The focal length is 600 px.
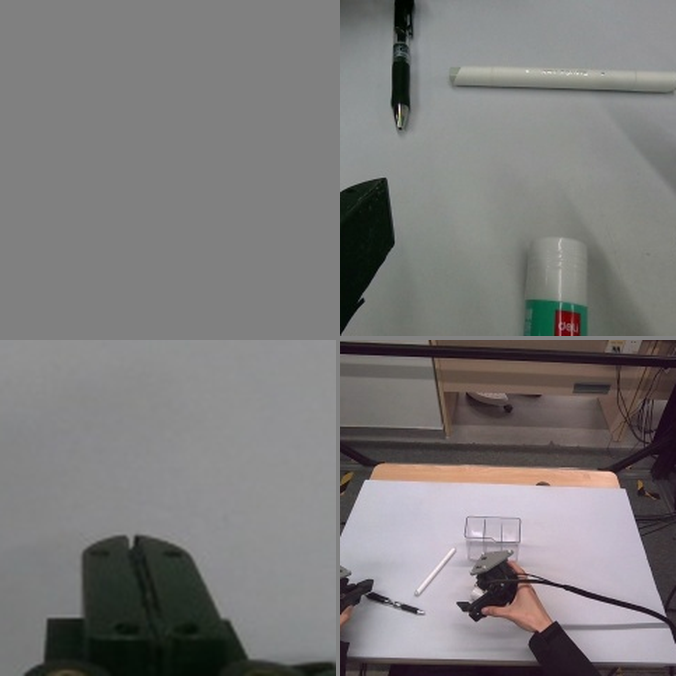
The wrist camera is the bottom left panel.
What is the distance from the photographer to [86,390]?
6.78 inches

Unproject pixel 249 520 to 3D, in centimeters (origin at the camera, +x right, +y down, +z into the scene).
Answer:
(2.0, 0.3, 15.6)

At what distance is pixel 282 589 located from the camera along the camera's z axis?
0.147 m

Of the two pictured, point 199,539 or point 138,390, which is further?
point 138,390

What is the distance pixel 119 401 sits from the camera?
0.172 meters

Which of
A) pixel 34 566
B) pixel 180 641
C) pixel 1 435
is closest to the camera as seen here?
pixel 180 641

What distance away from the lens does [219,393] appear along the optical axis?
179mm

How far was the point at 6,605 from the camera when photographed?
0.132 metres

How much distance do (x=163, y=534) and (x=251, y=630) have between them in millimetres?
31

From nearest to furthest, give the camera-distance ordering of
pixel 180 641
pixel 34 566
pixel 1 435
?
1. pixel 180 641
2. pixel 34 566
3. pixel 1 435

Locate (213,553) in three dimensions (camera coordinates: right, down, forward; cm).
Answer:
(1.0, 1.1, 14.9)

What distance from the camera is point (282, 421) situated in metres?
0.176

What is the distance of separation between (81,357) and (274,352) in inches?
2.29

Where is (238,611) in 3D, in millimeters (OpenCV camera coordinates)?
(16, 24, 142)

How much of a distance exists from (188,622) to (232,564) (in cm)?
7.0

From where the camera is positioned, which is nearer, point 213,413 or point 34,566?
point 34,566

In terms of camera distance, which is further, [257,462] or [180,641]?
[257,462]

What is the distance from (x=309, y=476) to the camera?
0.167 meters

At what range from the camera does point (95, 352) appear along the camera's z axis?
7.13 inches

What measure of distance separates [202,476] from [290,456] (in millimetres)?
26

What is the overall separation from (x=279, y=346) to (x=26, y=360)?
7.7 centimetres

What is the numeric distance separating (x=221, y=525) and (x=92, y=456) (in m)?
0.038

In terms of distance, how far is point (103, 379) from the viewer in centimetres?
17.5
